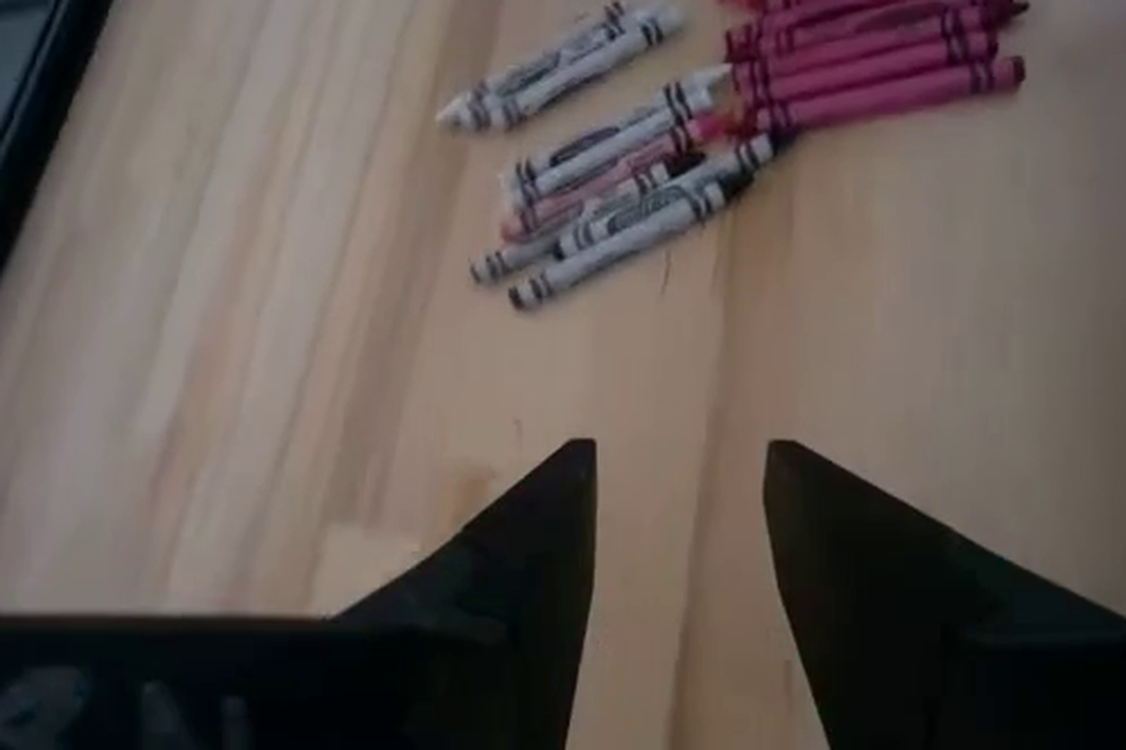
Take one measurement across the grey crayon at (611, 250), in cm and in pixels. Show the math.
Physical size ~ 9.1 cm
Endpoints: (513, 304), (749, 176)
Apparent size = sqrt((749 - 513)**2 + (304 - 176)**2) = 268 px
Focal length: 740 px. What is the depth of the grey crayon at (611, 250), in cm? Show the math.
Depth = focal length * physical size / apparent size = 740 * 9.1 / 268 = 25.1 cm
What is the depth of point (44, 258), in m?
0.366
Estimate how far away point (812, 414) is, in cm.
21.2
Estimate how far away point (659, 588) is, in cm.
21.2
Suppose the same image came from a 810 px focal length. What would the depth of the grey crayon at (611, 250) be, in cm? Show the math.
Depth = focal length * physical size / apparent size = 810 * 9.1 / 268 = 27.5 cm
